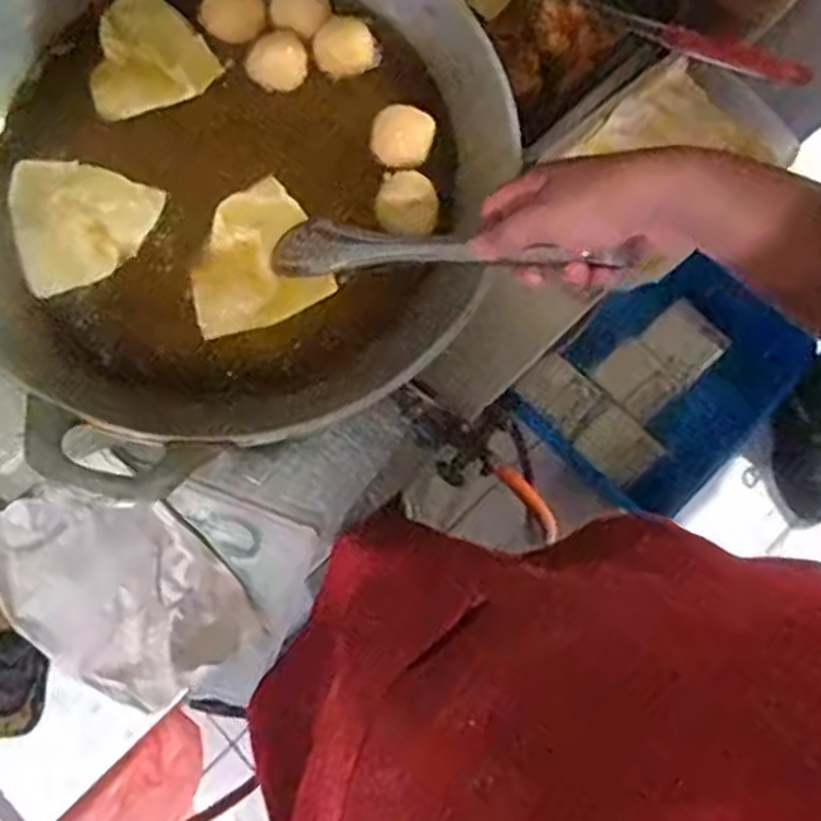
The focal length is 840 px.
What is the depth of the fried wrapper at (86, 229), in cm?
67.1
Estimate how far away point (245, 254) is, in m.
0.660
